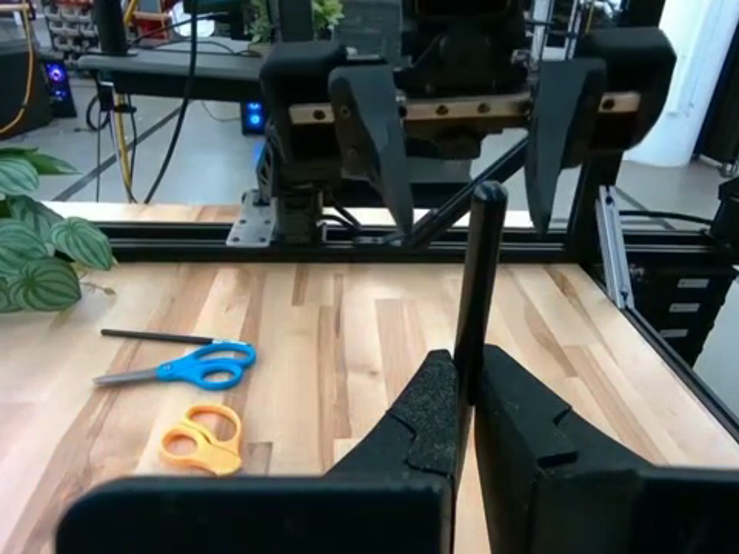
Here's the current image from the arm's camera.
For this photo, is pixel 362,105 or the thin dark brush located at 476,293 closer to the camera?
the thin dark brush located at 476,293
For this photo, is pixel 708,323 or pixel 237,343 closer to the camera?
pixel 237,343
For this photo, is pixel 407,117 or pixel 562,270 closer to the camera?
pixel 407,117
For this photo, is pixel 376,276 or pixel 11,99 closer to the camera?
pixel 376,276
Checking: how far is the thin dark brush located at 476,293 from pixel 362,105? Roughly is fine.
15 cm
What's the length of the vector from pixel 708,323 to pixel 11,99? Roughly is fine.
451 cm
